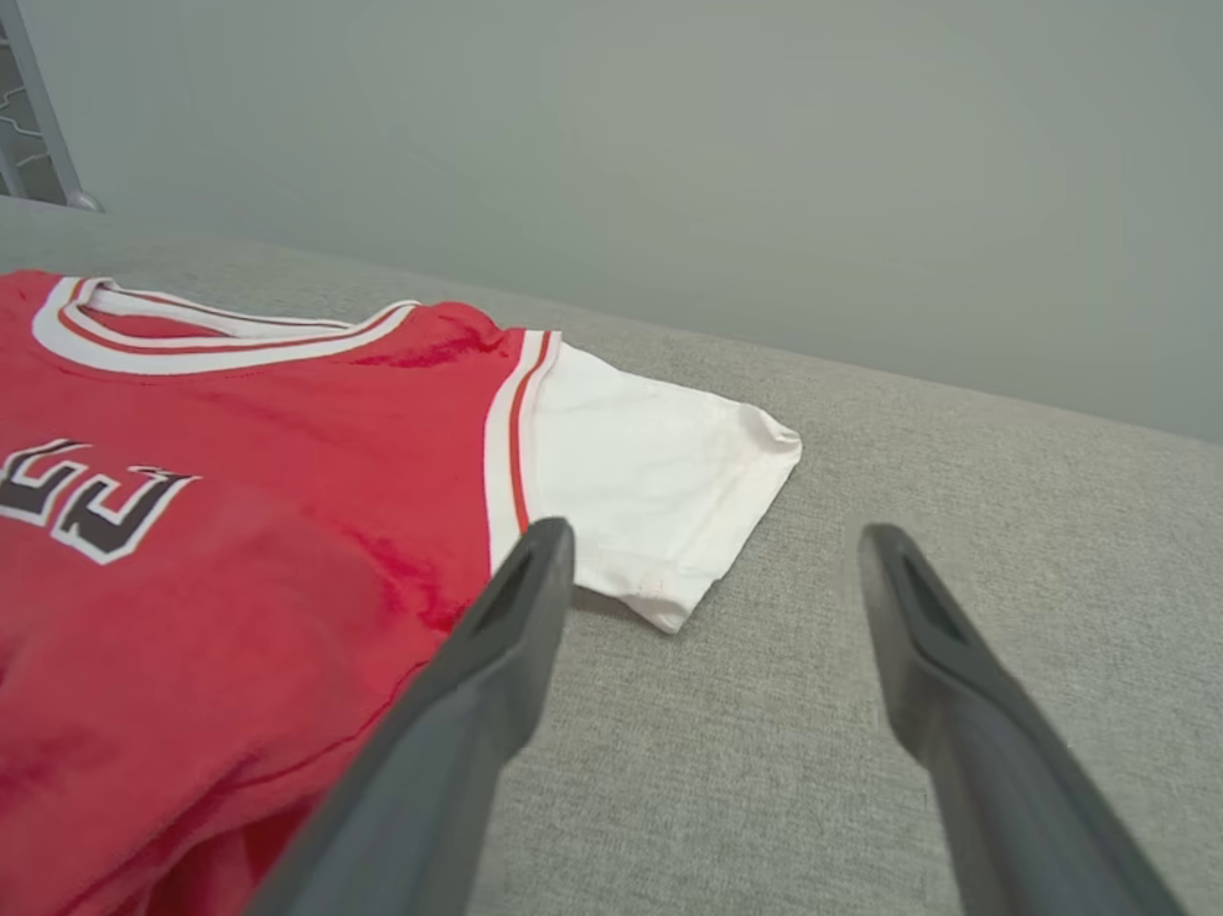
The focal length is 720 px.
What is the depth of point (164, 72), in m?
0.560
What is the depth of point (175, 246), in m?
0.360
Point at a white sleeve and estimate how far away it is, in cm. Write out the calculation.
Pixel: (663, 460)
Edges: (534, 425), (745, 537)
Span in pixels = sqrt((745 - 534)^2 + (537 - 425)^2) = 239 px
Real span ≈ 8.9 cm
Depth = focal length * real span / span in pixels = 720 * 8.9 / 239 = 26.8 cm
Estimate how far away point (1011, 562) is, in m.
0.263
